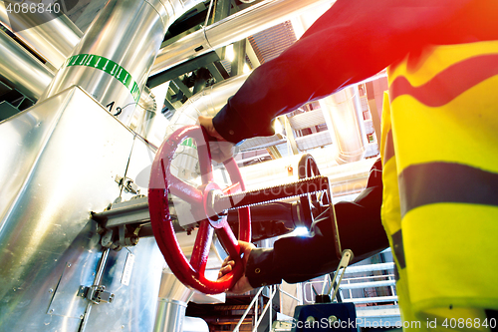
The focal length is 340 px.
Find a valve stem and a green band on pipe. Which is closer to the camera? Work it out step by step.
Valve stem: pixel (270, 193), depth ≈ 92.6 cm
Green band on pipe: pixel (107, 69), depth ≈ 156.5 cm
Compare the depths: 92.6 < 156.5
Closer to the camera: valve stem
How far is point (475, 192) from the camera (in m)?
0.531
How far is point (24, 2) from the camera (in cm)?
190.8
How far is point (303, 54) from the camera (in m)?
0.800
